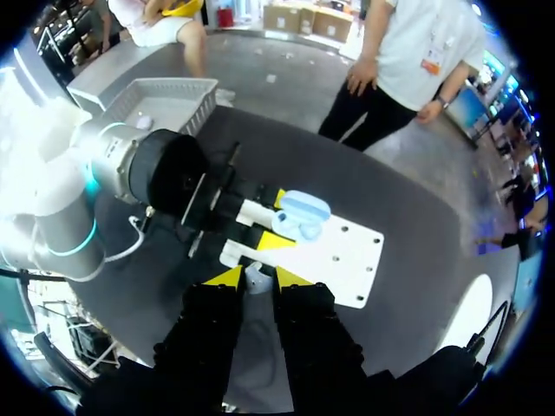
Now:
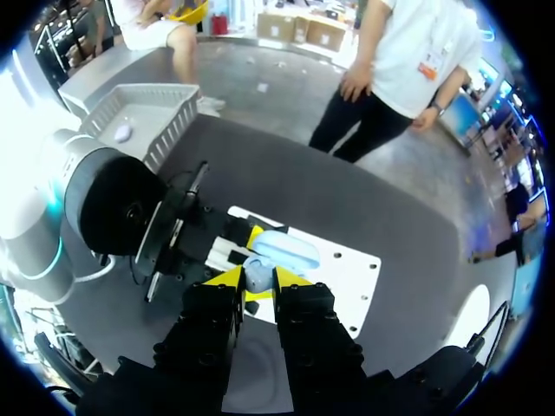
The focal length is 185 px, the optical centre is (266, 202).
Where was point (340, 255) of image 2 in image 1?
[347, 228]
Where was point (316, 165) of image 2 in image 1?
[325, 150]
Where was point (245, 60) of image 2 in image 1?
[253, 51]
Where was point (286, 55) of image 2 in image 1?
[293, 47]
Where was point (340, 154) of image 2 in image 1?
[349, 143]
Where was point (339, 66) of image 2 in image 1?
[346, 57]
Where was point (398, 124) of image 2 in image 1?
[403, 116]
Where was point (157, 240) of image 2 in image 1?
[201, 203]
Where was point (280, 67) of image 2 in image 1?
[288, 58]
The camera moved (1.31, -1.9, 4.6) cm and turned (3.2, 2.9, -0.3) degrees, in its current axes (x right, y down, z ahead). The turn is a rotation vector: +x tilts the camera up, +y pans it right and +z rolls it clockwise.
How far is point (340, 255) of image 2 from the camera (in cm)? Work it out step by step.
Match in image 1: (347, 228)
Lens distortion: too large to triangulate
Depth by eye ≈ 28.3 cm
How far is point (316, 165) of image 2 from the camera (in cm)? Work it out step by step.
Match in image 1: (325, 150)
Lens distortion: small
Corrected for the turn = (325, 150) rotated by (-3.2, -2.9, 0.3) degrees = (314, 162)
Disparity in y = 162 - 165 = -3 px, too small to triangulate
Depth by eye ≈ 35.7 cm
